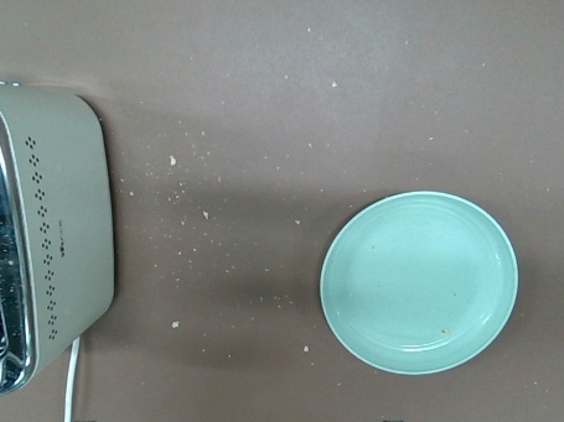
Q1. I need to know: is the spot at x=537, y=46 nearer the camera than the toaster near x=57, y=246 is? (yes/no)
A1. no

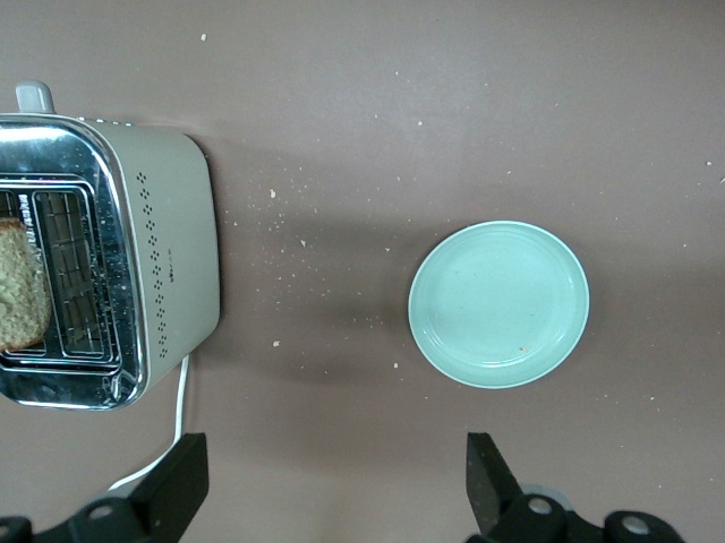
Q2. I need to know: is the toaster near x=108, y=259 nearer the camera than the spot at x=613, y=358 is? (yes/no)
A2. yes

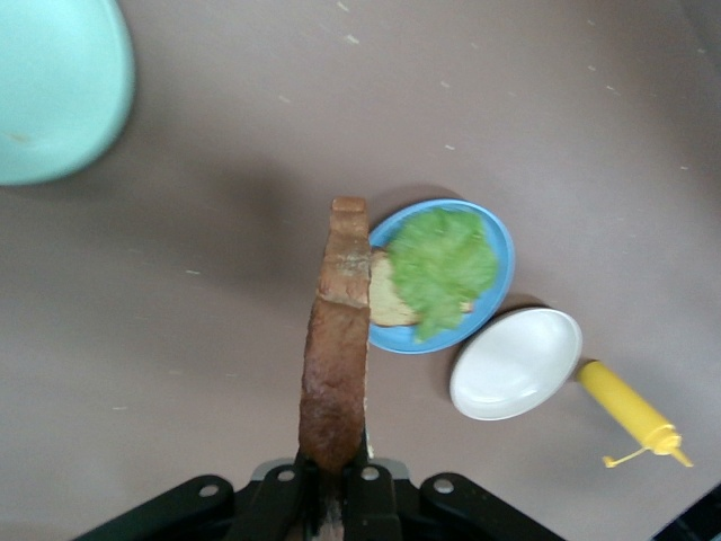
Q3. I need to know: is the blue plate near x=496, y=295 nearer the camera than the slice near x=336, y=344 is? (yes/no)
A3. no

